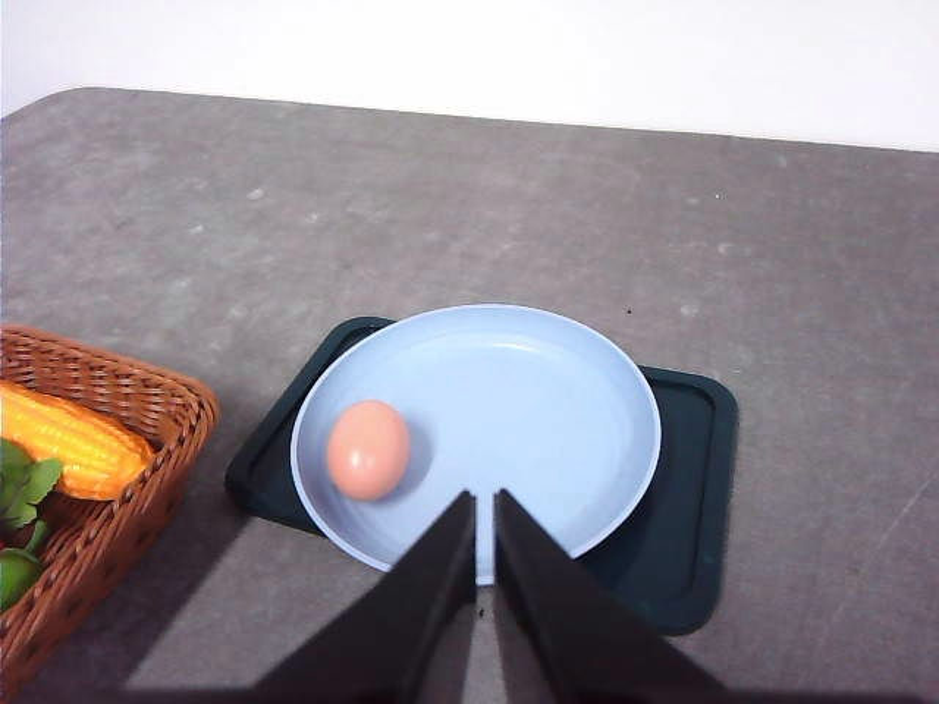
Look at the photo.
> How far should the jaws open to grab the egg in cm?
4.1 cm.
> Q: distance between the plate at pixel x=517, y=399 and the basket at pixel x=99, y=539 in cm?
22.3 cm.
